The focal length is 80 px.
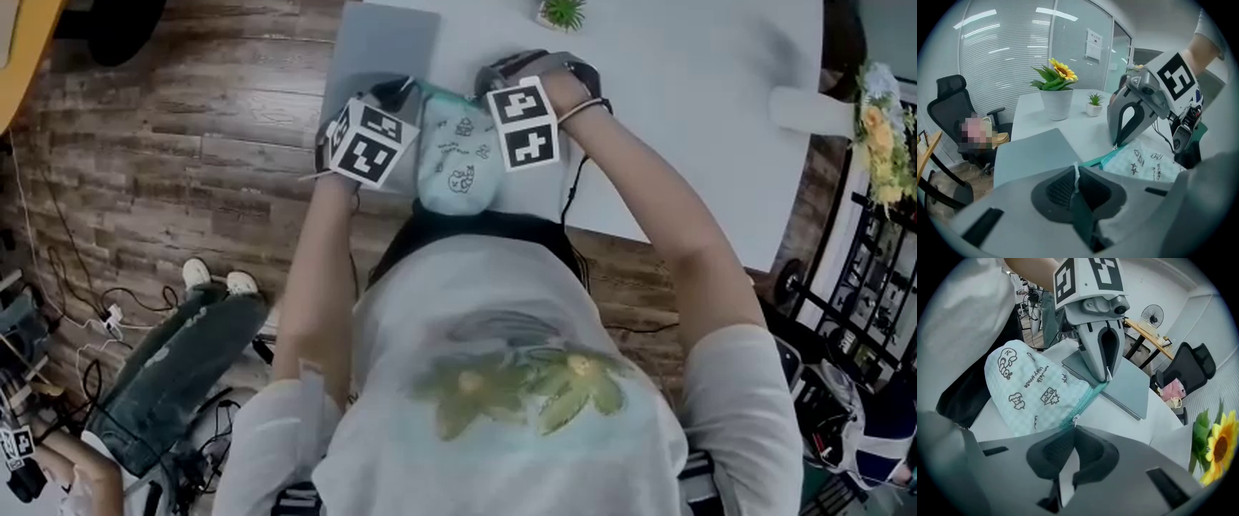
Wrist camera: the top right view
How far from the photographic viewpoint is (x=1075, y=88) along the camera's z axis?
1096 millimetres

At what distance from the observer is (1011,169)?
0.285ft

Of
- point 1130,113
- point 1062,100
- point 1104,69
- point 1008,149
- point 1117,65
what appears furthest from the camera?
point 1117,65

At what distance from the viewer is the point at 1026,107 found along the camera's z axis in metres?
0.338

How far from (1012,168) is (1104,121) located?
0.917 ft

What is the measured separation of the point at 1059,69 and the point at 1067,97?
85 mm

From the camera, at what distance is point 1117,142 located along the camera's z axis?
148 mm

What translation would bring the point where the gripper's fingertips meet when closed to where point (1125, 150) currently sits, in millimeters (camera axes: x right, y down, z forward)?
(77, -14, 11)

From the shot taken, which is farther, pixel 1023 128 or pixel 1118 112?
pixel 1023 128

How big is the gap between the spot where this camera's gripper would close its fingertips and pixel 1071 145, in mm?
58

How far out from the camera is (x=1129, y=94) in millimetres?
108

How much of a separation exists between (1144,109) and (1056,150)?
0.575 ft

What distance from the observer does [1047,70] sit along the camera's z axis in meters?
0.146

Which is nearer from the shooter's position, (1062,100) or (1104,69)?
(1062,100)

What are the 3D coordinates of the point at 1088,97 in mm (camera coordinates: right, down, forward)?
(80, -231, 546)

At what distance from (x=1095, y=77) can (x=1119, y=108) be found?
1394 mm

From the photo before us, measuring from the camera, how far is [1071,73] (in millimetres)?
200

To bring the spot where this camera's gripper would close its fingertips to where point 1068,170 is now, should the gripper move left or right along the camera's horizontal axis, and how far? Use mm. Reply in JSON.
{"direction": "left", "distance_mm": 20}

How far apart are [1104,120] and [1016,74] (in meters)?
1.011

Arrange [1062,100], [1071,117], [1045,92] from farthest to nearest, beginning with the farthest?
[1071,117] > [1062,100] > [1045,92]

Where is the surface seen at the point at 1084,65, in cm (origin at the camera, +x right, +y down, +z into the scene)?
(9.2, -95.1, 95.4)

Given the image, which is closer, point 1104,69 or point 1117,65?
point 1104,69

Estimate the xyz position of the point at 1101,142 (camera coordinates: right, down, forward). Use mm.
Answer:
(56, 33, 178)

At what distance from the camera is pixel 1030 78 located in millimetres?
709

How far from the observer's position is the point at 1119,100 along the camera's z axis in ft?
0.383

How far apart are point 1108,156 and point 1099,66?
155.0 cm

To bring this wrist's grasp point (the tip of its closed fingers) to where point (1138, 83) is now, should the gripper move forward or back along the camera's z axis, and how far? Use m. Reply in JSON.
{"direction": "back", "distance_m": 0.021}
